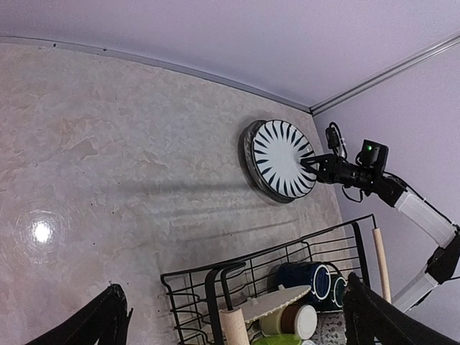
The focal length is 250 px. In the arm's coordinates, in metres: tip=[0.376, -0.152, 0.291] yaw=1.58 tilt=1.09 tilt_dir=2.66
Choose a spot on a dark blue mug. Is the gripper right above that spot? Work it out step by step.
Dark blue mug: at (313, 274)
Spot straight below the gripper: (95, 282)
Error right in the image ≈ 0.346 m
Error up in the image ≈ 0.016 m
Image right, in the arm's axes = (cos(yaw), sin(yaw)) = (cos(1.58), sin(1.58)) = (-0.009, 1.000)
Image up, in the arm's axes = (-sin(yaw), cos(yaw)) = (-1.000, -0.009)
Move = error right × image right + error up × image up = 0.346 × (-0.009, 1.000) + 0.016 × (-1.000, -0.009) = (-0.019, 0.346) m
New position = tip + move = (0.376, -0.152) + (-0.019, 0.346) = (0.357, 0.194) m
Distance to move = √((-0.019)² + 0.346²) = 0.347 m
Lined up (within 0.02 m)? 0.347 ≥ 0.02, so no
